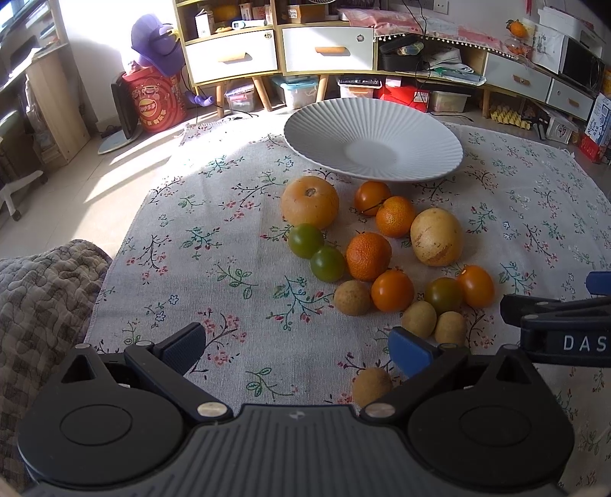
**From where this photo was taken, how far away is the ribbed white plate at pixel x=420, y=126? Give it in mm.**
about 320 millimetres

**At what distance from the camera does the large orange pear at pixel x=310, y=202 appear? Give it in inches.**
about 9.1 inches

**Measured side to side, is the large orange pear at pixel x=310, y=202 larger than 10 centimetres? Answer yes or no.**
no

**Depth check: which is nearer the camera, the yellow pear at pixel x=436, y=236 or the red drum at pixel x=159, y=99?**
the yellow pear

